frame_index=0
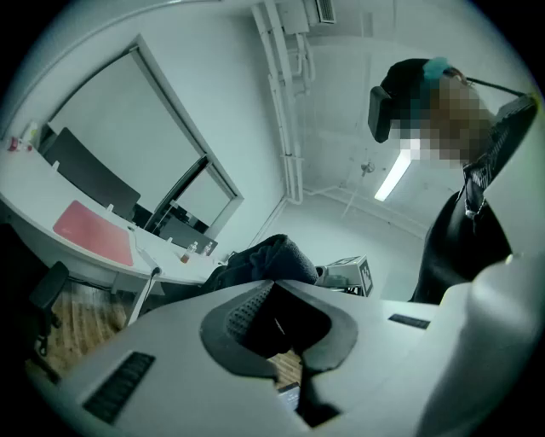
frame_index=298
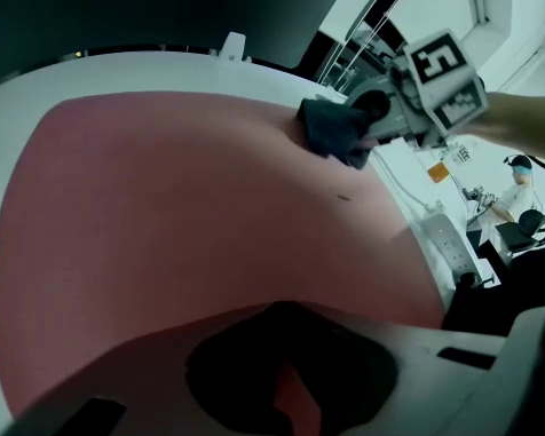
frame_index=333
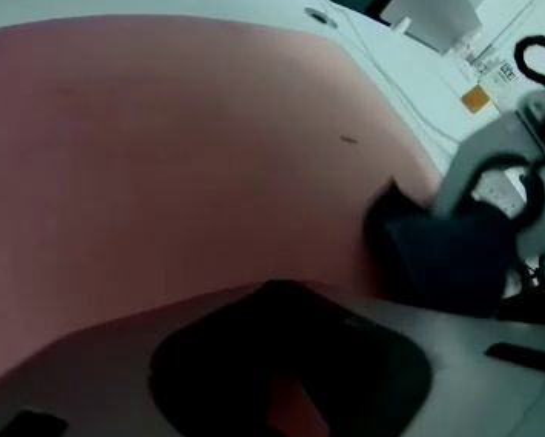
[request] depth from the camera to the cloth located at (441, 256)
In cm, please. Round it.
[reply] 12 cm
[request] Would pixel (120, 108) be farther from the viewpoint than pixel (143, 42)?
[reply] no
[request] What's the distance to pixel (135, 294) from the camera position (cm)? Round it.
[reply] 9 cm
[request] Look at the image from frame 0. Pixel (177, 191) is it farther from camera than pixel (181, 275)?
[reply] yes
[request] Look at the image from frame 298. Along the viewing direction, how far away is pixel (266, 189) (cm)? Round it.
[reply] 15 cm
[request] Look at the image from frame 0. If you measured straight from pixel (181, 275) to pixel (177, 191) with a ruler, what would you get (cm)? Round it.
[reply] 91 cm
